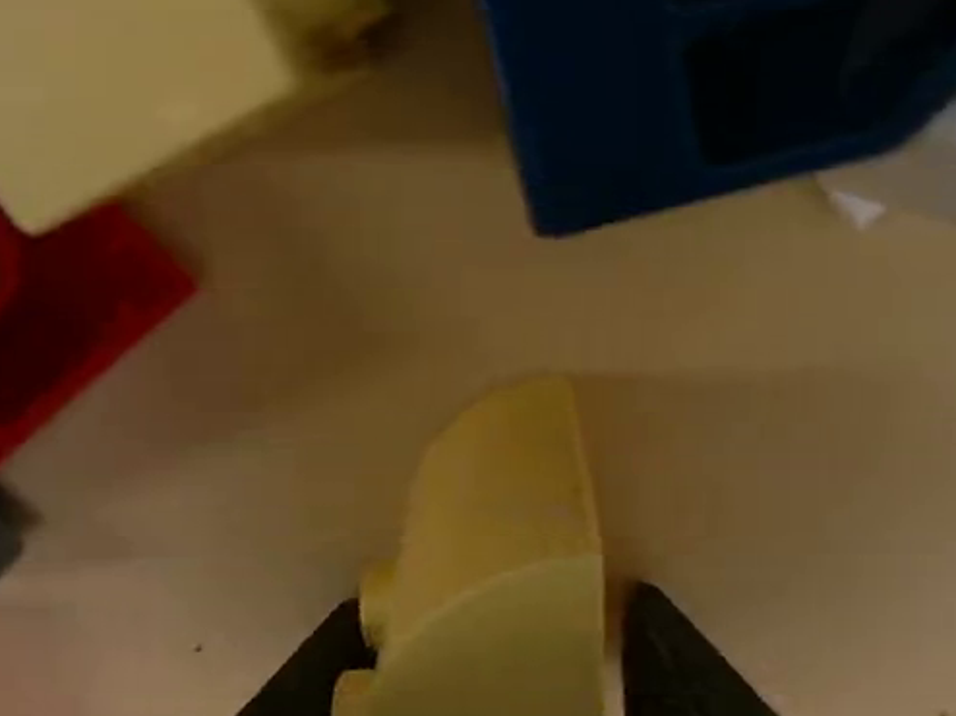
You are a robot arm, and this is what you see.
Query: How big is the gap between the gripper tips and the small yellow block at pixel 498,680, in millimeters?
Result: 31 millimeters away.
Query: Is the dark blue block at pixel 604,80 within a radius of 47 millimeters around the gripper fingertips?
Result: no
